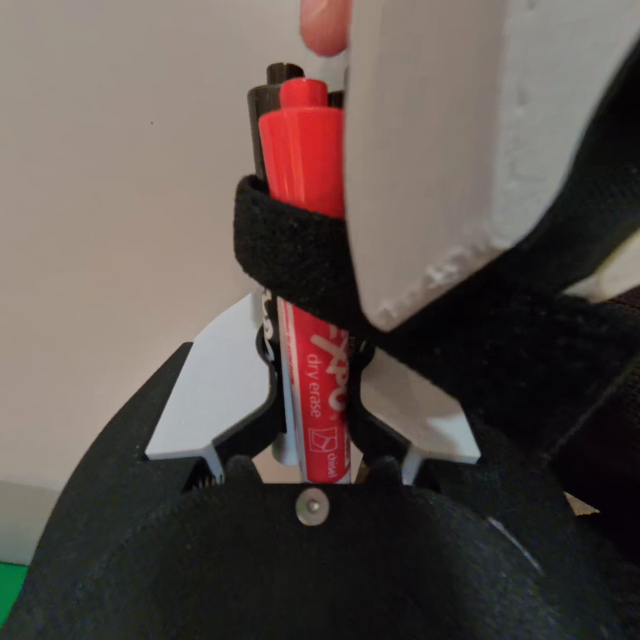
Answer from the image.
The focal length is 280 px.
Operator: Which is more close to camera, the black fabric strap at <291, 246> or the surface at <446, 82>?
Robot: the surface at <446, 82>
Operator: Taking depth into account, what's the distance between the red marker at <318, 389> and the black fabric strap at <291, 246>?
Robot: about 4.2 cm
Operator: How far are the surface at <12, 35> and the surface at <594, 473> from each other?
Robot: about 40.0 cm
Operator: From the camera, how far is the red marker at <318, 389>?
Robot: about 7.6 cm
Operator: Let me know the depth of the surface at <12, 35>.
Robot: about 12.6 cm
Operator: depth from camera for the surface at <594, 473>
Robot: about 18.8 cm
